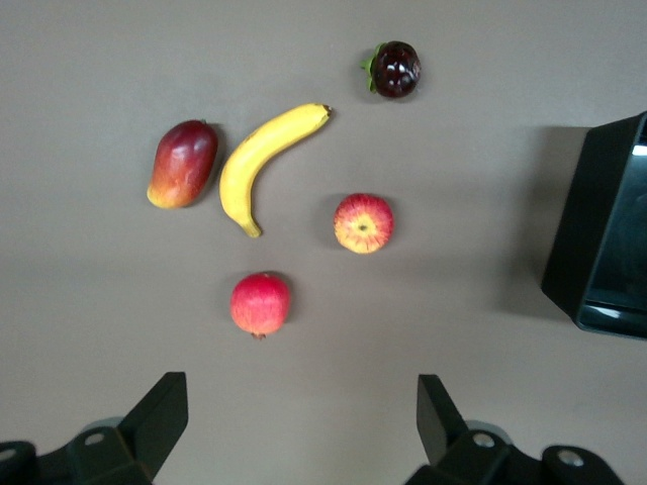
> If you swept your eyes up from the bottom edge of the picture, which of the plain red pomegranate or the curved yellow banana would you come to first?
the plain red pomegranate
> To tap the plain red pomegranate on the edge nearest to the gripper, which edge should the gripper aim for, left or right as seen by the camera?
right
